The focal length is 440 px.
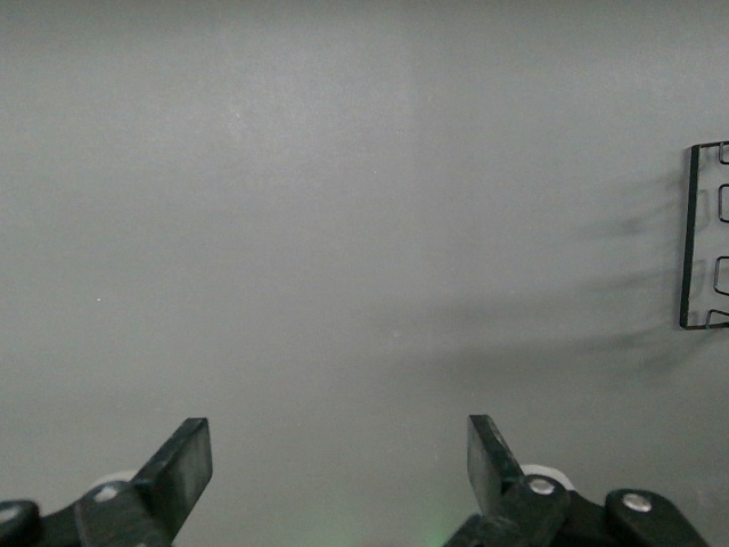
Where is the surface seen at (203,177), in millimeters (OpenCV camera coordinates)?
(-202, -124, 541)

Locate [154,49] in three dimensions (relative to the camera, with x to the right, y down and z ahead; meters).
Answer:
(-0.251, -0.269, 0.514)

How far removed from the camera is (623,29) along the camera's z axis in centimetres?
49.6

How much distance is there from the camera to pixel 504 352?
57.3 cm

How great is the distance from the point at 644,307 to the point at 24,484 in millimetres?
887

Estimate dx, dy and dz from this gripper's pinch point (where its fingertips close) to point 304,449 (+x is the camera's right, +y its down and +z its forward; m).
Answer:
(-0.077, 0.174, 0.444)

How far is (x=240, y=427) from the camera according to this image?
60.5cm

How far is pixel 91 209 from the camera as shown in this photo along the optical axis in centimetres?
55.2

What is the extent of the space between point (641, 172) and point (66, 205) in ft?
2.33

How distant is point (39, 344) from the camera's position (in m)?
0.59

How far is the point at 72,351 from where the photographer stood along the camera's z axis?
590mm

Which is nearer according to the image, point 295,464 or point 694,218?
point 694,218

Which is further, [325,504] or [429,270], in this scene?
[325,504]

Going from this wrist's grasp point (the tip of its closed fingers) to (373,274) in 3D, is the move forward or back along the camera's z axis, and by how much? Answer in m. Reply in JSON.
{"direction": "forward", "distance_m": 0.394}

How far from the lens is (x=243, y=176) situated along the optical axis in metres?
0.54

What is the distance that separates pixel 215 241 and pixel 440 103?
321mm

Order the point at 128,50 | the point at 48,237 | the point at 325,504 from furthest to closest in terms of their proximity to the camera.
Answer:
the point at 325,504
the point at 48,237
the point at 128,50

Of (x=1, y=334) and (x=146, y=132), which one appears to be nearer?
(x=146, y=132)

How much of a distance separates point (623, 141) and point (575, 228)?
113mm

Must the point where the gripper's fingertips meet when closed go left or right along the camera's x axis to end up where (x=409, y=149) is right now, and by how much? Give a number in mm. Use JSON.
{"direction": "right", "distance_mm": 60}

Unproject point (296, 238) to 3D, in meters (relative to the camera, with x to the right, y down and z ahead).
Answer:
(-0.089, -0.050, 0.552)

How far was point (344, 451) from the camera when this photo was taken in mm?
607

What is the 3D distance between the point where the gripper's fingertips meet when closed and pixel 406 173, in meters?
0.42

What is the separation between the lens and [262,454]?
0.61m

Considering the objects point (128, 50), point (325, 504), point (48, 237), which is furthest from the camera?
point (325, 504)

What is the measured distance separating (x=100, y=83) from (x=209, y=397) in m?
0.41

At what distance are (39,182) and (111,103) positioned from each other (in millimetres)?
138
